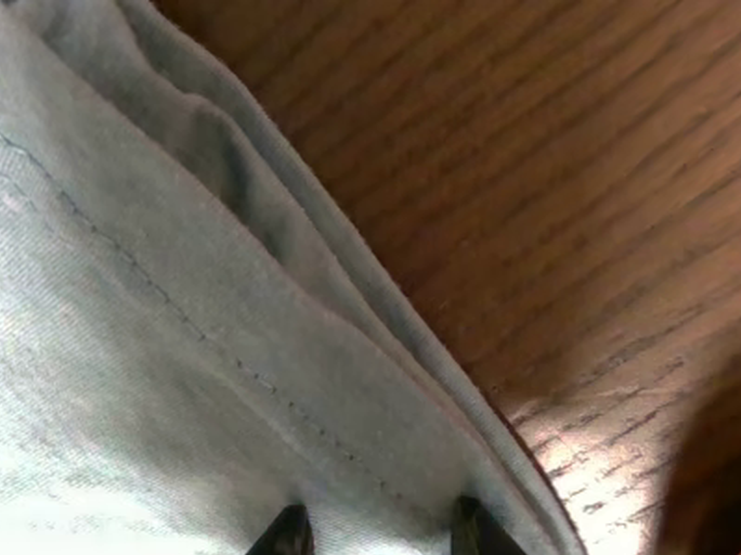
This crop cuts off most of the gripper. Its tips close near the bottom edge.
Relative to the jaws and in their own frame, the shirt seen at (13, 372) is 5.5 cm to the left, 2.8 cm up and 0.7 cm forward.
